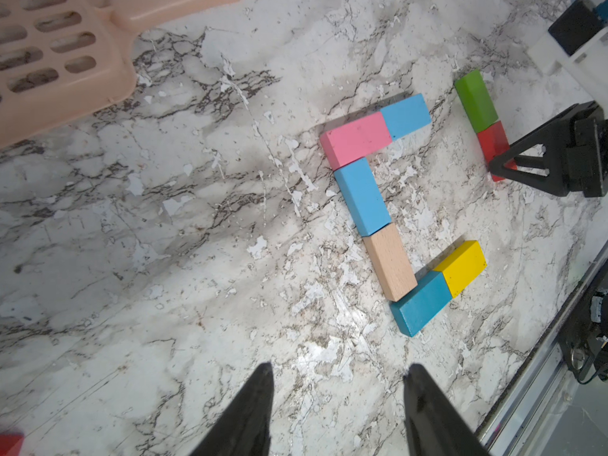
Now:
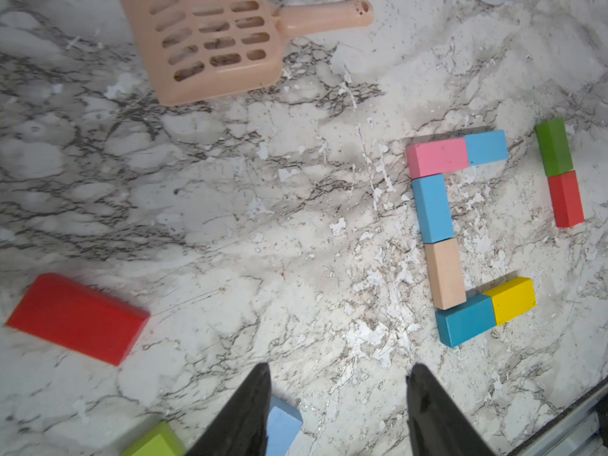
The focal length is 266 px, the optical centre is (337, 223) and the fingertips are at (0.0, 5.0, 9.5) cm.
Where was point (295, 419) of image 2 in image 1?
out of view
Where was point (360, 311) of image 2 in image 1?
[306, 331]
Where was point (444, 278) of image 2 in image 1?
[390, 268]
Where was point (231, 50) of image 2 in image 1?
[39, 64]
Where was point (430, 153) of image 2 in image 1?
[347, 137]
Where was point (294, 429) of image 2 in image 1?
out of view
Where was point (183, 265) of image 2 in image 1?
[56, 358]
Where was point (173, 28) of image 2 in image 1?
out of view
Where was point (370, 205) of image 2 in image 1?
[291, 213]
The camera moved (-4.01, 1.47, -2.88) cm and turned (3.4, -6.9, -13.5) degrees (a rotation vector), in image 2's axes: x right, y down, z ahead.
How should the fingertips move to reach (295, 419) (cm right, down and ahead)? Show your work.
Same point in image 1: out of view, so can't triangulate
Depth by eye: about 19.9 cm
Right of the camera: about -3.2 cm
Down from the camera: about 13.7 cm
From the fingertips = (right, down, depth) - fingertips = (-3.2, 13.7, 19.9) - (0.0, 5.0, 9.5) = (-3.2, 8.7, 10.4) cm
Between the fingers? no
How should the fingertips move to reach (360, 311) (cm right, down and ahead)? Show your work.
Same point in image 1: (306, 331)
Lens distortion: small
Without the rotation = (306, 331) rotated by (-3.4, 6.9, 13.5) degrees = (311, 342)
Shift in x = 311 - 360 = -49 px
Pixels from centre = 311 - 337 = -26 px
Depth = (focal length * move right - pixels from centre * move ahead) / shift = (266 * (-4.01) - (-26) * (-2.88)) / (-49) = (-1066.66 - 74.88) / (-49) = -1141.54 / (-49) = 23.3 cm
Right of the camera: about 2.0 cm
Down from the camera: about 7.2 cm
From the fingertips = (right, down, depth) - fingertips = (2.0, 7.2, 23.3) - (0.0, 5.0, 9.5) = (2.0, 2.2, 13.8) cm
Between the fingers? no
